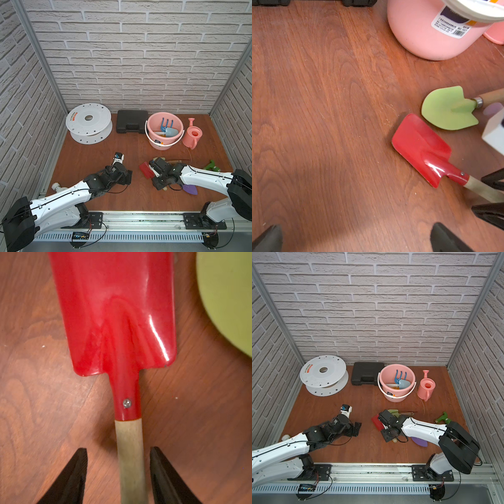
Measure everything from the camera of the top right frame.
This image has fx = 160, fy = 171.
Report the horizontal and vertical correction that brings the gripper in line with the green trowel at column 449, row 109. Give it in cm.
right: 15.6 centimeters, up: 1.0 centimeters

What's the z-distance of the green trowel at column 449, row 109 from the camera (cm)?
approximately 26.4 centimeters

